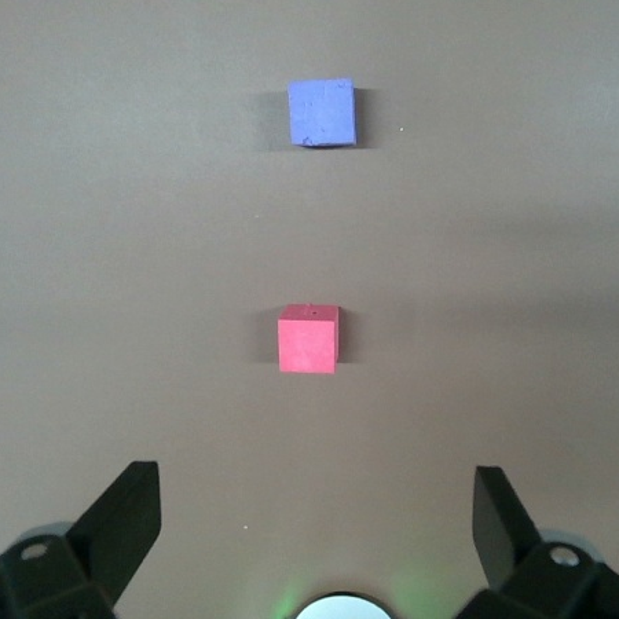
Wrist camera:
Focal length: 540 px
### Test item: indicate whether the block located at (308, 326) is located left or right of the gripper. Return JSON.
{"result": "left"}

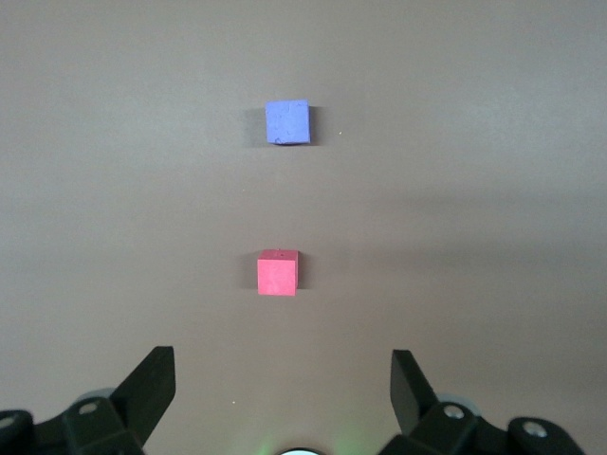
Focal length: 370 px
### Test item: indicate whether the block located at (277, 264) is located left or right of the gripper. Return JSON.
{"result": "left"}

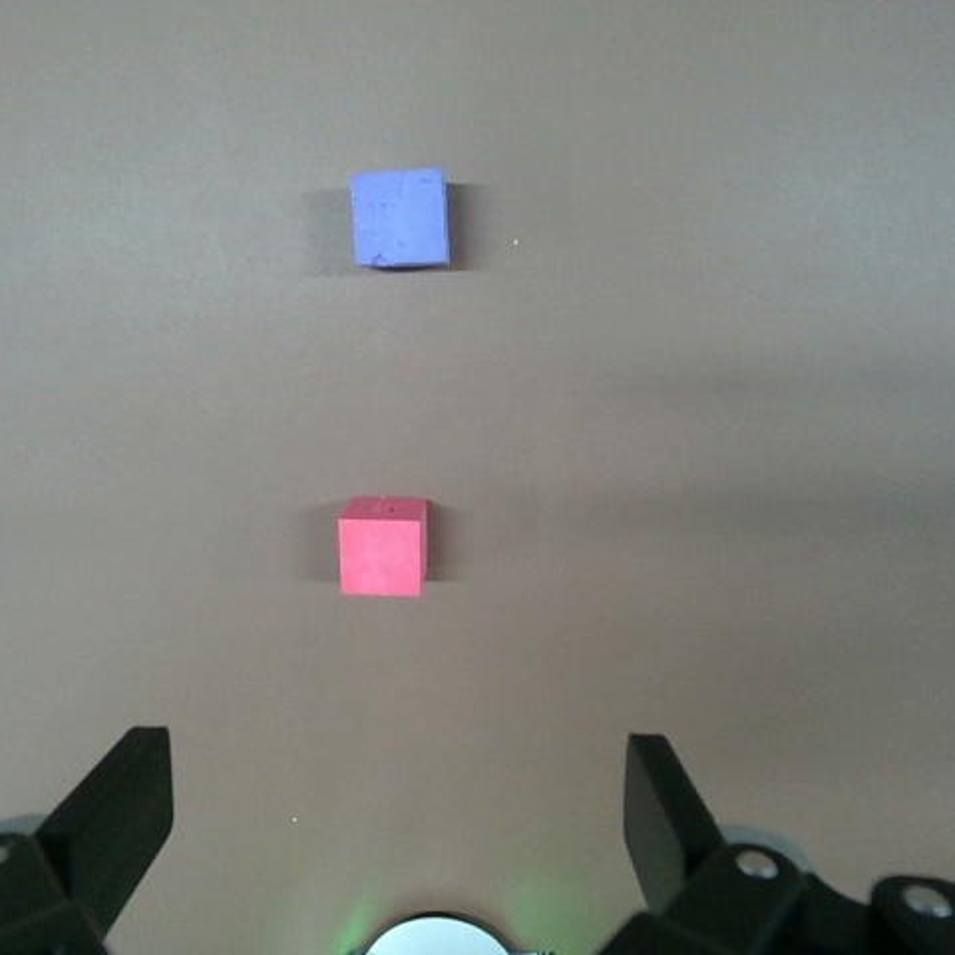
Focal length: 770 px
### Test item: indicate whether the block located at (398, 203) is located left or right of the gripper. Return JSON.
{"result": "left"}

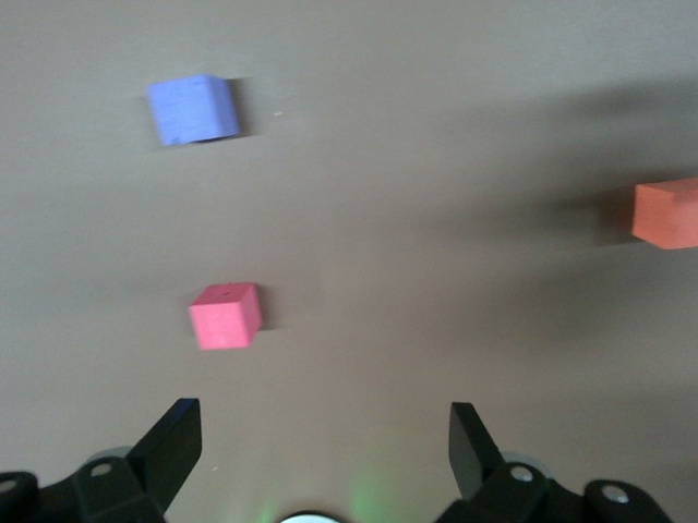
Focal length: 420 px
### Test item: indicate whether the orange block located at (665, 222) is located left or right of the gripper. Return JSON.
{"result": "right"}

